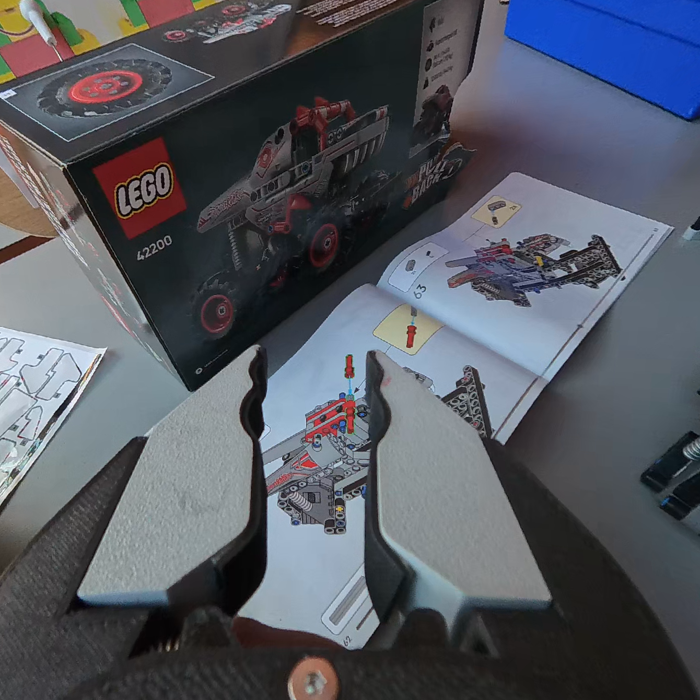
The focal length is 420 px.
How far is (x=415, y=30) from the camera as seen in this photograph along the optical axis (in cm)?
24.4

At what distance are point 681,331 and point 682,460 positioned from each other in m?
0.106

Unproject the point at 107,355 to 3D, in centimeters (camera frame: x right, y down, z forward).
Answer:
(-16.3, 0.5, 27.0)

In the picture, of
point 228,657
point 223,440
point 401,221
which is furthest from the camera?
point 401,221

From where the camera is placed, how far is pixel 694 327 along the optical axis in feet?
0.929

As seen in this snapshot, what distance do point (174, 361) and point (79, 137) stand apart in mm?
110

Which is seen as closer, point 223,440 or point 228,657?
point 228,657

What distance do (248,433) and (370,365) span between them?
0.045m

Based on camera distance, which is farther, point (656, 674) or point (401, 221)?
point (401, 221)

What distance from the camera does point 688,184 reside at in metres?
0.378

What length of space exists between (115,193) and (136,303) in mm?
52

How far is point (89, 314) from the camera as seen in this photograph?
293mm

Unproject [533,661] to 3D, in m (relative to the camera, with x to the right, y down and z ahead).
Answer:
(0.024, 0.041, 0.054)

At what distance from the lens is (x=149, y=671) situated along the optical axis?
1.79 inches

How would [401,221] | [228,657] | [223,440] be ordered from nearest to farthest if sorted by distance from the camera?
1. [228,657]
2. [223,440]
3. [401,221]

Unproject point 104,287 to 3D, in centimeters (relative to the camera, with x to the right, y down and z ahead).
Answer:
(-13.6, -3.3, 22.6)

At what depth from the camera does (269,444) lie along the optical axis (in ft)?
0.739

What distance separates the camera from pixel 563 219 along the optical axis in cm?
35.3

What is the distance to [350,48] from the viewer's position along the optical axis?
0.214 metres

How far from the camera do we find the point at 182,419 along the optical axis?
95 millimetres

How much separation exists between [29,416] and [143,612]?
24.7 cm

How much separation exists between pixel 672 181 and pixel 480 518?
1.381 ft
